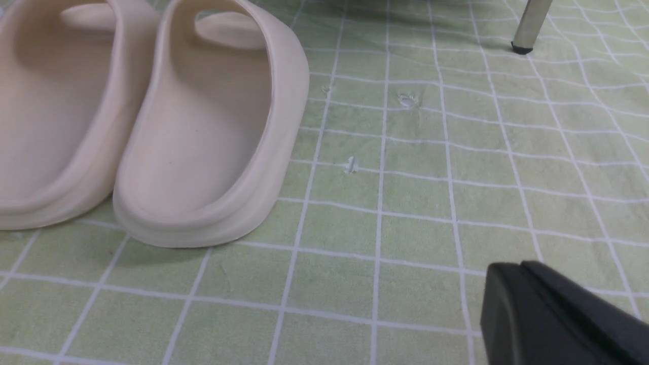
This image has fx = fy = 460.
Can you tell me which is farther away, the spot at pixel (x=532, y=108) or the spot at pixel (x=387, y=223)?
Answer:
the spot at pixel (x=532, y=108)
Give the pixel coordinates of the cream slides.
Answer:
(x=152, y=126)
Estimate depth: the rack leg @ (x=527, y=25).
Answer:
approximately 46.1 cm
